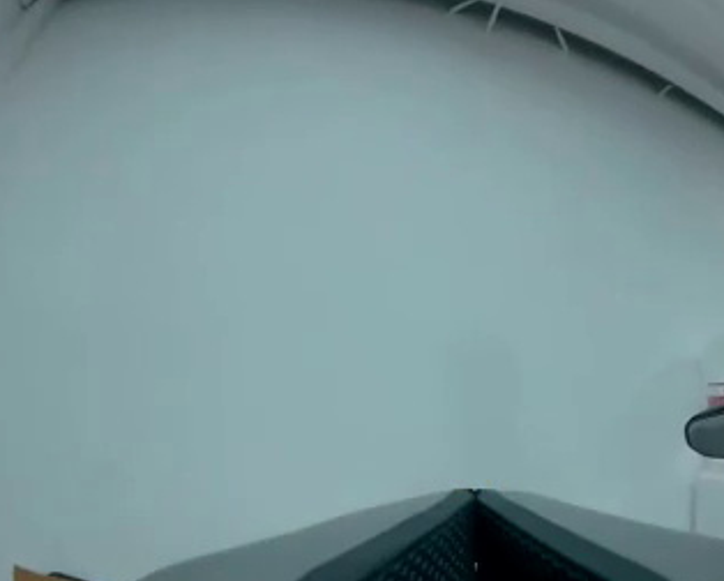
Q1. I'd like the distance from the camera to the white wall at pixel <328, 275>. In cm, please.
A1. Approx. 91.3 cm

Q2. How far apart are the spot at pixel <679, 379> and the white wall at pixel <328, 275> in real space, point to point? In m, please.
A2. Approx. 1.210 m

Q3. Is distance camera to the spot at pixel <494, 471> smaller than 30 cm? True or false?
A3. False

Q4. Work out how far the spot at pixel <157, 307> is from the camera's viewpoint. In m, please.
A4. Approx. 0.874 m

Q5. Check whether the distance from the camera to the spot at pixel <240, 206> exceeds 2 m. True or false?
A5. False

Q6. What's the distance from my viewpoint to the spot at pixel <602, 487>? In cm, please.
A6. Approx. 74.3 cm

